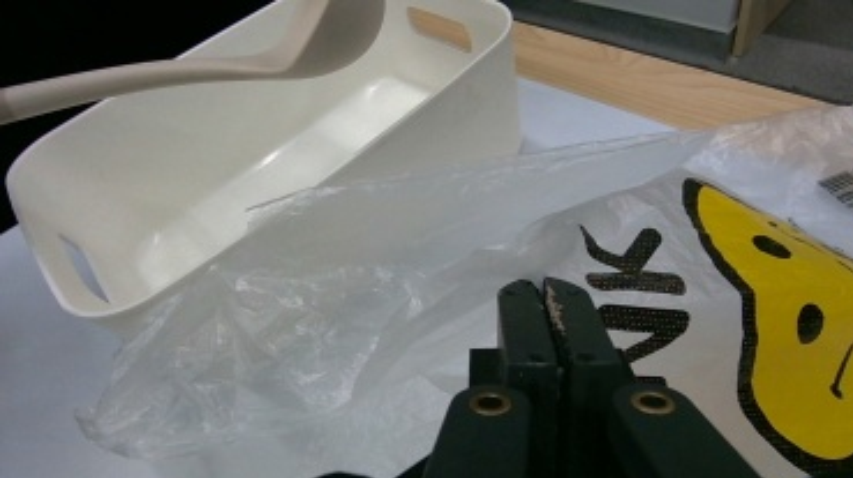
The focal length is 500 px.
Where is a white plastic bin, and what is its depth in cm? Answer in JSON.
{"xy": [137, 185], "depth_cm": 35.4}
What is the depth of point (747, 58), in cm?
132.4
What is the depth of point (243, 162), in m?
0.399
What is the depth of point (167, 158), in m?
0.361
